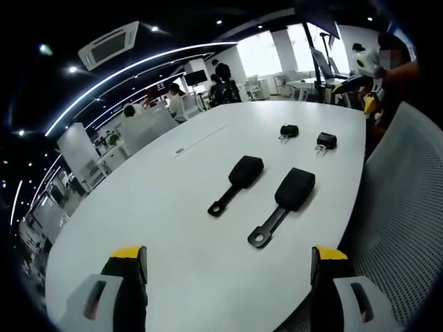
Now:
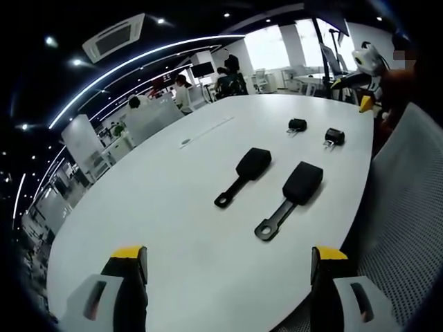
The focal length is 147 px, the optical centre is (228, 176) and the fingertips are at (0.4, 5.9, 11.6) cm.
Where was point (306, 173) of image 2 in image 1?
[298, 179]
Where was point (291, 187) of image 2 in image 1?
[283, 194]
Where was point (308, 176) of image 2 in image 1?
[300, 182]
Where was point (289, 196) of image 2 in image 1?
[282, 202]
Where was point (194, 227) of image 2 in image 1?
[189, 236]
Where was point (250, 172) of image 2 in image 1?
[242, 180]
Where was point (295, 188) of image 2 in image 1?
[288, 194]
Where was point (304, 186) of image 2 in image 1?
[296, 192]
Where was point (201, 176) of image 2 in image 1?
[195, 185]
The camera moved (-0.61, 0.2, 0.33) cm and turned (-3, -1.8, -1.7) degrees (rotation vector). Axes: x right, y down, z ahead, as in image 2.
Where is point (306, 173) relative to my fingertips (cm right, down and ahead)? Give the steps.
In image 1: (298, 179)
Lens distortion: small
Corrected for the turn = (298, 179) rotated by (3, 1.8, 1.7) degrees = (304, 173)
Shift in x = 304 − 306 = -2 px, too small to triangulate
Estimated depth ≈ 22.6 cm
Right of the camera ≈ 13.3 cm
Down from the camera ≈ -0.6 cm
Offset = (right, down, depth) − fingertips = (13.3, -0.6, 22.6) − (0.4, 5.9, 11.6) = (12.9, -6.5, 11.0) cm
Is that point where the fingertips would close? no
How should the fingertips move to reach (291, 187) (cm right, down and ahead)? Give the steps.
In image 1: (283, 194)
Lens distortion: small
Corrected for the turn = (283, 194) rotated by (3, 1.8, 1.7) degrees = (288, 188)
Shift in x = 288 − 291 = -3 px, too small to triangulate
Estimated depth ≈ 22.3 cm
Right of the camera ≈ 10.1 cm
Down from the camera ≈ 1.8 cm
Offset = (right, down, depth) − fingertips = (10.1, 1.8, 22.3) − (0.4, 5.9, 11.6) = (9.7, -4.1, 10.7) cm
Is that point where the fingertips would close? no
